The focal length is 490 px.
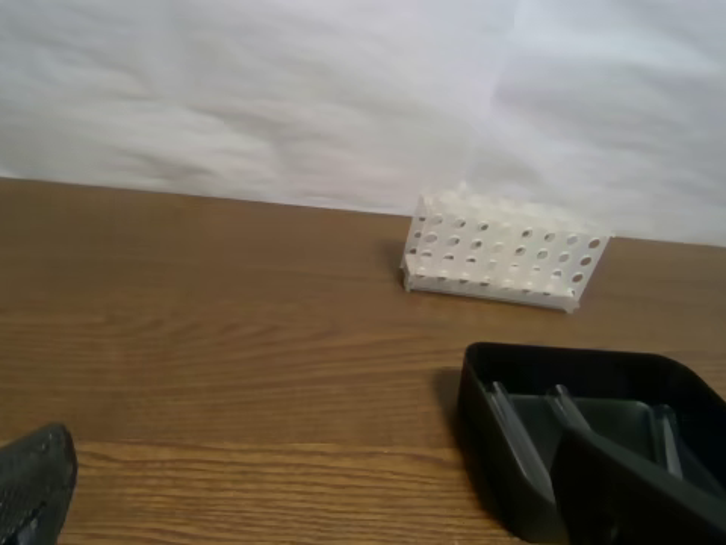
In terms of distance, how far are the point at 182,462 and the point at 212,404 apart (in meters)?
0.048

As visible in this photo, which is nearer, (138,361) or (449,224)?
(138,361)

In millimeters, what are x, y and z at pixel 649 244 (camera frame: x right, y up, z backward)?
(407, 40, -743)

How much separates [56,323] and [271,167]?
327 millimetres

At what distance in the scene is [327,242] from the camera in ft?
1.831

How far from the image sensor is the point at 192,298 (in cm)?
41.7

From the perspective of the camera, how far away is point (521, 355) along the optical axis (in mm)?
374

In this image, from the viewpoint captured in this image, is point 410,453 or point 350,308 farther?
point 350,308

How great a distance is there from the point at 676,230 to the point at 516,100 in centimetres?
34.0

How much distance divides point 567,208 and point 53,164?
0.677 m

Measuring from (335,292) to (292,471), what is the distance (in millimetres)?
207

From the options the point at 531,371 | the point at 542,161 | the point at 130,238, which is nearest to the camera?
the point at 531,371

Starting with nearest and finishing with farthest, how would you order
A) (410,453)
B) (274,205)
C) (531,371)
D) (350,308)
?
(410,453) → (531,371) → (350,308) → (274,205)

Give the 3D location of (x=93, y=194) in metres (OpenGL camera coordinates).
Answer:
(-0.322, 0.093, -0.553)

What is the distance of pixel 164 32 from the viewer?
1.664 feet

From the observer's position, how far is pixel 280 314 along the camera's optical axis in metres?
0.426

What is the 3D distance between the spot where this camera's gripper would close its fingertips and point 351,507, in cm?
21.0

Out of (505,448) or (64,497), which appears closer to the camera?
(64,497)

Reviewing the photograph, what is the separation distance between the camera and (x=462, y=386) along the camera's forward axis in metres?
0.357

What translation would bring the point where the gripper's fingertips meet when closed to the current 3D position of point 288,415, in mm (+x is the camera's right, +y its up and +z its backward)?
(-41, -61, -234)

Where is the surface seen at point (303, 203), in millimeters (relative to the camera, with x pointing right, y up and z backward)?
(-80, 90, -641)

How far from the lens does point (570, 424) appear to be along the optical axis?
0.371 meters

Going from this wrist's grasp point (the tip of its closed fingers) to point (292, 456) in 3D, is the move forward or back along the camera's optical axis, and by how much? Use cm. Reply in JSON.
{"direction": "forward", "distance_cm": 20.5}

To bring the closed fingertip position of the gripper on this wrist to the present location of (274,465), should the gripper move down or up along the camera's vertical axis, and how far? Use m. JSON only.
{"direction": "down", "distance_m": 0.081}

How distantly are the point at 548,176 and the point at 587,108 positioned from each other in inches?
3.64

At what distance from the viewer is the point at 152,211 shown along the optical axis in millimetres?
543

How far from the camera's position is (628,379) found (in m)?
0.404
